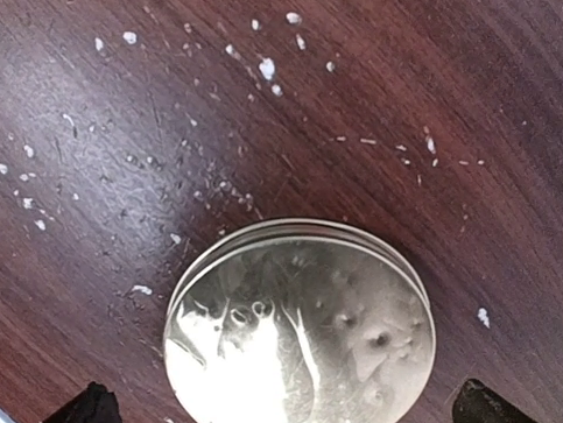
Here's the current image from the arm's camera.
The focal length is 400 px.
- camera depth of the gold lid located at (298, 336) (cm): 10.7
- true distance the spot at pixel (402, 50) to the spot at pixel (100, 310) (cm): 12.2
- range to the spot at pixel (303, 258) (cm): 10.5
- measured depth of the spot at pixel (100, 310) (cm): 12.0
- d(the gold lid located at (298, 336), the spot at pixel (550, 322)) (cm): 9.6
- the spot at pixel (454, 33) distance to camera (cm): 9.6
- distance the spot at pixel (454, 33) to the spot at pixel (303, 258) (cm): 7.6
